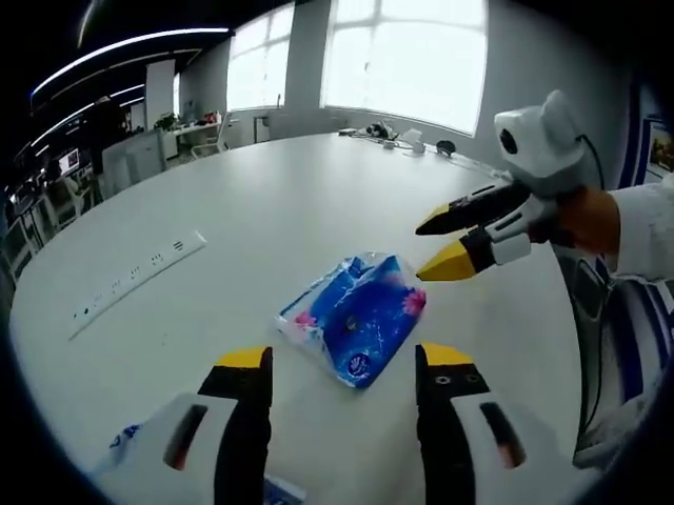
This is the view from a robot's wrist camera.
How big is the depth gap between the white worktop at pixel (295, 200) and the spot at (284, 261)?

143 mm.

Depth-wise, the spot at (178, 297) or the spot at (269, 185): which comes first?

The spot at (178, 297).

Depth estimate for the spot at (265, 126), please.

2434 mm.

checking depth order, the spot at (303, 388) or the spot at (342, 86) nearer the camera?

The spot at (303, 388).

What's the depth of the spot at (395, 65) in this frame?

1598 mm.

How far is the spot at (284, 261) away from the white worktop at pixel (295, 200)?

183 mm.

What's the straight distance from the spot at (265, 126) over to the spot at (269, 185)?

2590 mm.

